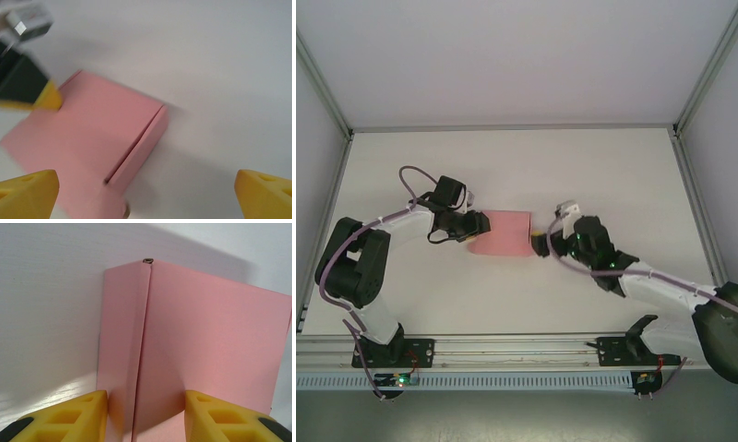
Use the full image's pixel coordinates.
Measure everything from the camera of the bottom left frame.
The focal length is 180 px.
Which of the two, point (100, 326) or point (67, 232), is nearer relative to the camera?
point (67, 232)

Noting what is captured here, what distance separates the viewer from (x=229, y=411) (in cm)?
7.1

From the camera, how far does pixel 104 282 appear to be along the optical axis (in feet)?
0.335

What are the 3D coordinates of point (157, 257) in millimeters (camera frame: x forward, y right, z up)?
(120, 9, 51)

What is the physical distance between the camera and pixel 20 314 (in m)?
0.083

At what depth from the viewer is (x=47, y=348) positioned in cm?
9.3

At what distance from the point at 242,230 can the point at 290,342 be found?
222 mm

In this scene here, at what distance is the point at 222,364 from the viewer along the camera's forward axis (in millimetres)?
110

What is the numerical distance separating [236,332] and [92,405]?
0.304ft

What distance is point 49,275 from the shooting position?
86 mm

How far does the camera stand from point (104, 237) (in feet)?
0.320

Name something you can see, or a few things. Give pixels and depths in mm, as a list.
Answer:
- paper box (205, 341): 98 mm

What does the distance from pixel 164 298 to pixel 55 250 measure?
0.189 ft

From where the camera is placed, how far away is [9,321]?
0.267 feet

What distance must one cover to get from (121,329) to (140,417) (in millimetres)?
42

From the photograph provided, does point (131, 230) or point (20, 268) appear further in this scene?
point (131, 230)

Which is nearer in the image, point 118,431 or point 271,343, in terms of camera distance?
point 118,431

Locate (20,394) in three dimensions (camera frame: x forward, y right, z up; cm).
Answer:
(9.1, -6.4, -3.2)
